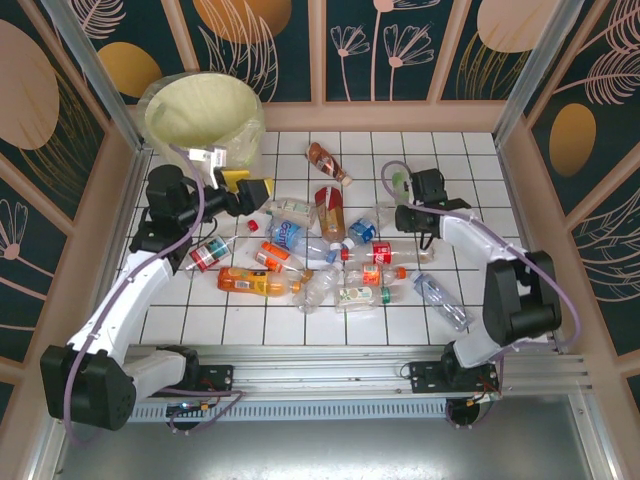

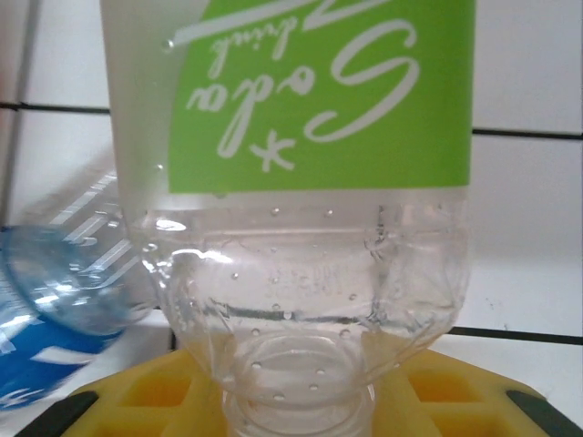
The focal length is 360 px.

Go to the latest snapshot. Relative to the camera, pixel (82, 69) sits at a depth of 19.5 cm.
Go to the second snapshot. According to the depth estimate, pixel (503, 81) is 18.4 cm from the camera.
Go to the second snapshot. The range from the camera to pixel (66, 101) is 19.4 cm.
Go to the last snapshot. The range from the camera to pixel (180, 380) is 7.0 cm.
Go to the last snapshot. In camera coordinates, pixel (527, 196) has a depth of 17.8 cm.
